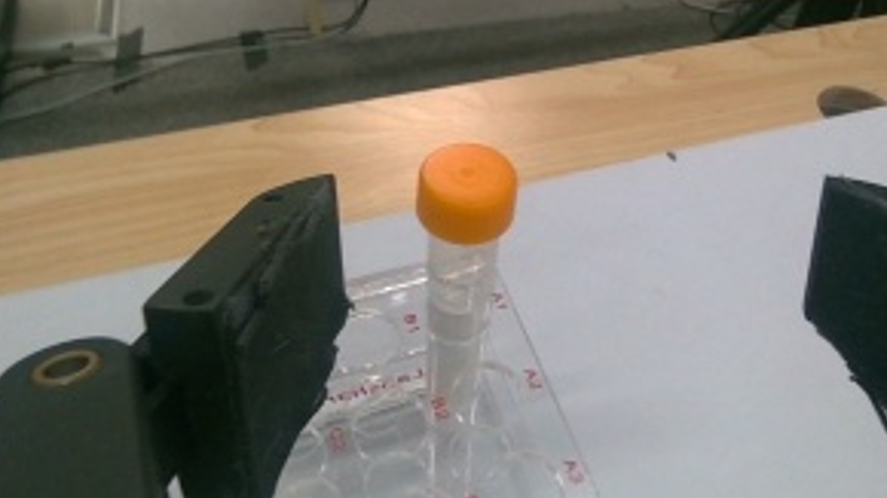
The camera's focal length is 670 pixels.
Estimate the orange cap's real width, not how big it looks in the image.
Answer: roughly 1.9 centimetres
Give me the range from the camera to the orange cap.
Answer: roughly 13.8 centimetres
